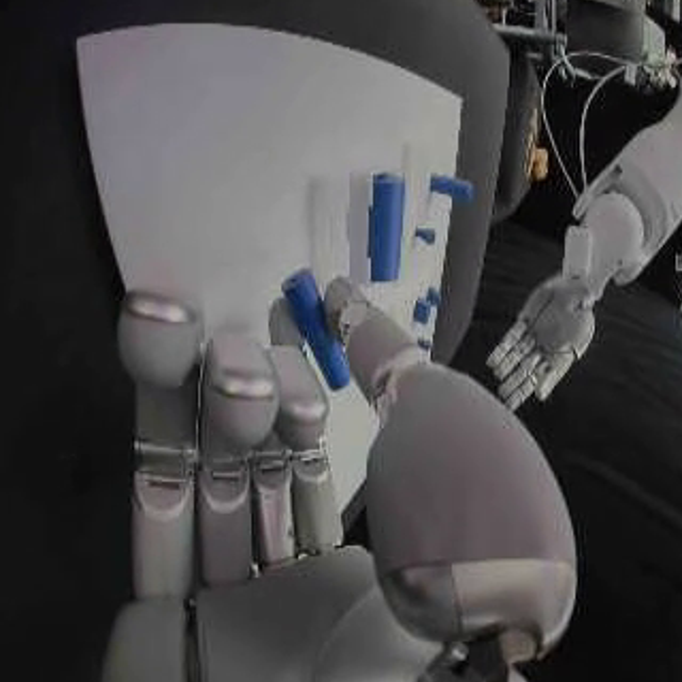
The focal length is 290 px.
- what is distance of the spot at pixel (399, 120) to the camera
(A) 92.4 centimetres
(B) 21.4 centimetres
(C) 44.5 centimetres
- B
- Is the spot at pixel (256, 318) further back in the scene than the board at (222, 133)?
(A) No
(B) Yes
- B
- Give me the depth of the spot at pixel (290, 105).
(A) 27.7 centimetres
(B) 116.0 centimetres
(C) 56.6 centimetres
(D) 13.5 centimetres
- D
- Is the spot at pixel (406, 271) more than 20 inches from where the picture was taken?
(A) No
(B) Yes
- A
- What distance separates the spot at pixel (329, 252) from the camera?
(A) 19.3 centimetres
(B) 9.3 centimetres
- A
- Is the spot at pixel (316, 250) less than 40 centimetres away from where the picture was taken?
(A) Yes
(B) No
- A
